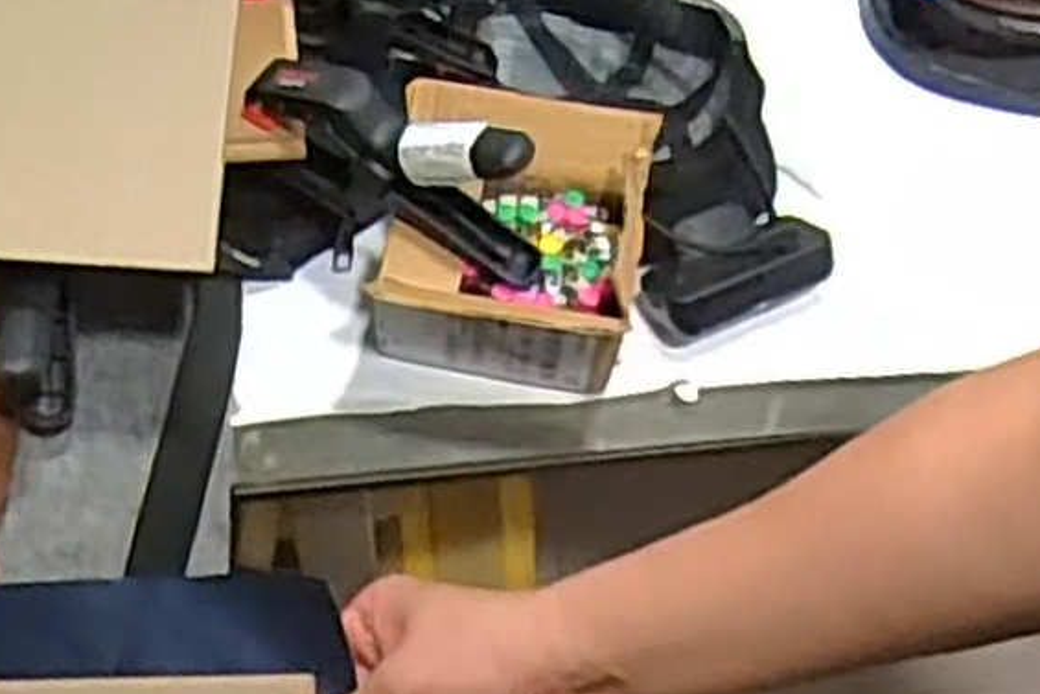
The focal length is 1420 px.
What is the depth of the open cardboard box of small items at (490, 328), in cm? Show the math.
Edge pixels: (527, 94), (482, 379)
Actual size ~ 15.4 cm
Apparent size = sqrt((527 - 482)**2 + (379 - 94)**2) = 289 px
Depth = focal length * actual size / apparent size = 1420 * 15.4 / 289 = 75.7 cm
